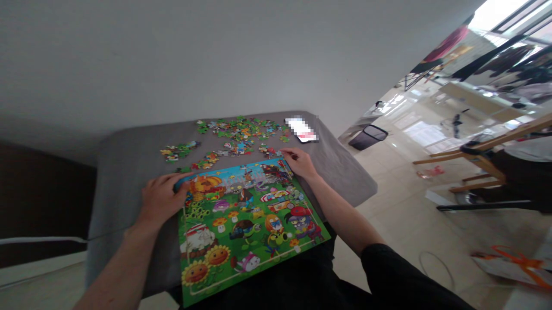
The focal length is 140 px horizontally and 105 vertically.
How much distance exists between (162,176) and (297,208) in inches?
12.92

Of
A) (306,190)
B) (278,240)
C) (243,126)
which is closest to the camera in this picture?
(278,240)

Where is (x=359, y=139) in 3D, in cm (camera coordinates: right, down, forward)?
(77.4, -21.6, 134.7)

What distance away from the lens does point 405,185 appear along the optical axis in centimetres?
125.3

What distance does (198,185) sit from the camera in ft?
1.12

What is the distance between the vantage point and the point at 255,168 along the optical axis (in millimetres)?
400

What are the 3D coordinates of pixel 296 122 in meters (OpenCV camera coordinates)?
(0.063, -0.165, 0.522)

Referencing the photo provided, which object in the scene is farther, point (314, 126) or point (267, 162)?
point (314, 126)

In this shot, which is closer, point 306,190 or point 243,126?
point 306,190

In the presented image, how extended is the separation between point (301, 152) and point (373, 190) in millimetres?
284

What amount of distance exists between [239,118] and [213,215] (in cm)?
40.1

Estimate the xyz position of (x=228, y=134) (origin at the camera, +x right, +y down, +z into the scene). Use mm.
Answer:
(-168, -94, 453)

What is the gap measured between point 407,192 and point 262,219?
149.5cm

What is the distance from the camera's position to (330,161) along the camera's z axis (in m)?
0.47

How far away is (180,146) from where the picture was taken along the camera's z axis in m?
0.39

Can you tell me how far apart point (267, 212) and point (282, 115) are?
17.94 inches

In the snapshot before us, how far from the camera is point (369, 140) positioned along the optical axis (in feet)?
4.29

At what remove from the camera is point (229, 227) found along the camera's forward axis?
0.30 m

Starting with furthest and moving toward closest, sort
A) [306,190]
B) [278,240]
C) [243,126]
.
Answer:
[243,126]
[306,190]
[278,240]

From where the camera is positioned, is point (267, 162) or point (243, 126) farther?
point (243, 126)

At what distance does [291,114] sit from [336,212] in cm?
46.8

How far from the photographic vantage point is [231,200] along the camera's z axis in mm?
335

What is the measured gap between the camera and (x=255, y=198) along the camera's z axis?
0.35 m
